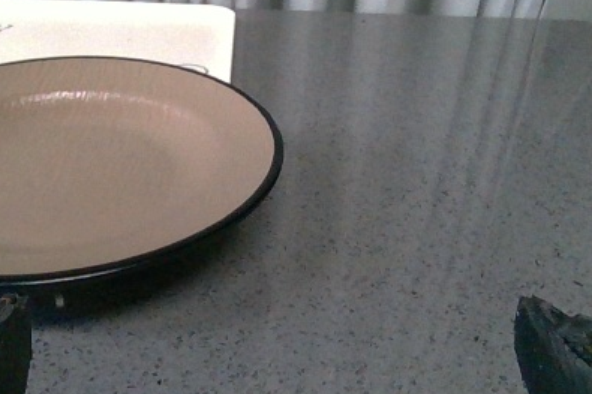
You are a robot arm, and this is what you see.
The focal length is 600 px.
To line up with the plate at 63,168, the gripper must shift left.
Looking down the gripper's axis, the fingertips are behind the plate at 63,168 by 21.8 cm.
